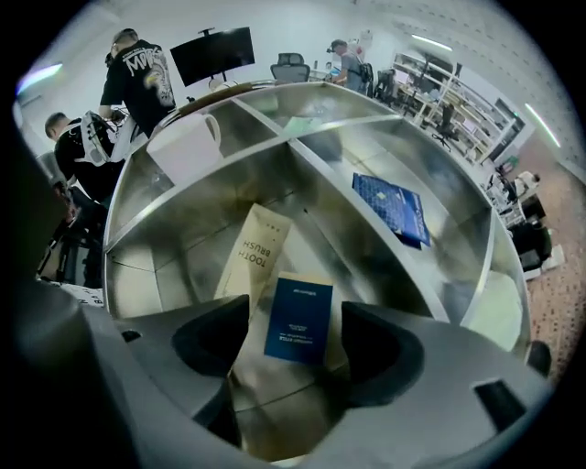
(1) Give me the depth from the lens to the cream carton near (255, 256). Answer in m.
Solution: Maybe 0.129 m.
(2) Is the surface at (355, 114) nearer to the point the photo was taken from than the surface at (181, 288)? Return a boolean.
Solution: false
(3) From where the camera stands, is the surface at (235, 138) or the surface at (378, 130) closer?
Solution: Looks like the surface at (378, 130).
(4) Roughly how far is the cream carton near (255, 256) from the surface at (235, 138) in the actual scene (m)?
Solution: My estimate is 0.257 m.
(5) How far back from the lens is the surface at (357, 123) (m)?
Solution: Approximately 0.132 m.
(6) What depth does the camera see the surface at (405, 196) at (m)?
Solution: Approximately 0.166 m.
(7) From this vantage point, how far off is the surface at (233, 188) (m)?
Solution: The depth is 0.123 m.
